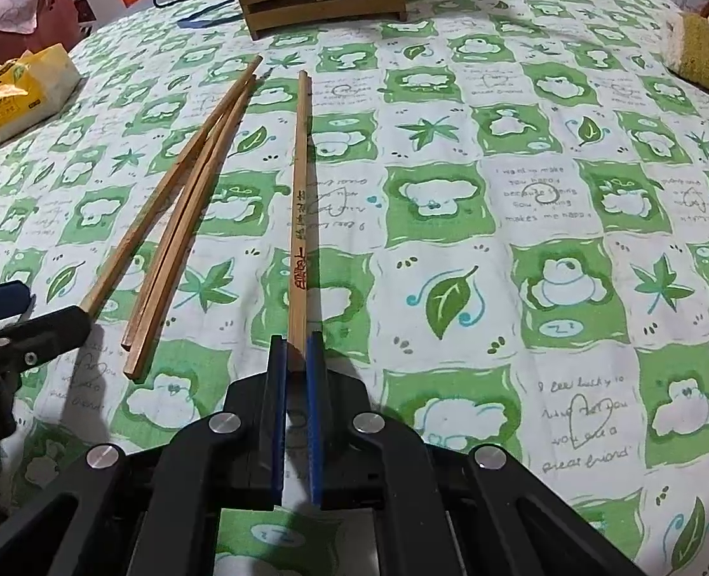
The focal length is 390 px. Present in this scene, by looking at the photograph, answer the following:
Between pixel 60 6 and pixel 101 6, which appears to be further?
pixel 101 6

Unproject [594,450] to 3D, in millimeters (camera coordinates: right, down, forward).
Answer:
(76, 52, 98)

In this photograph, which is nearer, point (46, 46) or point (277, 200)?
point (277, 200)

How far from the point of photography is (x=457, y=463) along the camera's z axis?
7.8 centimetres

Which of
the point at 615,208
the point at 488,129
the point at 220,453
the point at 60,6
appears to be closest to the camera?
the point at 220,453

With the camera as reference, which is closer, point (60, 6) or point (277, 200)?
point (277, 200)

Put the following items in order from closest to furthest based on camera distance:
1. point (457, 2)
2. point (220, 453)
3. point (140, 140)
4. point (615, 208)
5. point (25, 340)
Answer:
point (220, 453) → point (25, 340) → point (615, 208) → point (140, 140) → point (457, 2)

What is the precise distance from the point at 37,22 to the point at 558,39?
77.96 inches

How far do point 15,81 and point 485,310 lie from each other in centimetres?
46.0

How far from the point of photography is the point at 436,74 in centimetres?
21.2

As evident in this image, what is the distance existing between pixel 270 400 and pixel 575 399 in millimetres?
93

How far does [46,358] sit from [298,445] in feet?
0.335

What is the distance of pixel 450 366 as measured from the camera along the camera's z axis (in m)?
0.121

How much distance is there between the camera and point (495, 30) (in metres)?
0.239

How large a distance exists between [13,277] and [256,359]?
17.5 centimetres

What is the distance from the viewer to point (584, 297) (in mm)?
126

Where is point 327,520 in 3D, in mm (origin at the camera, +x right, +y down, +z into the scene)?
(-5, 68, 99)

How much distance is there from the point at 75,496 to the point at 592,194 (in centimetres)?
20.1

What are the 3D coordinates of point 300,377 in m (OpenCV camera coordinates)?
(-0.017, 0.029, 0.124)

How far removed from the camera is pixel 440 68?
215 mm

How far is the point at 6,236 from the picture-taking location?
0.191 m

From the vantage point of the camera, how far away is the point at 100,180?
0.673 ft

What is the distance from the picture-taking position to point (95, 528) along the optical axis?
0.149 feet
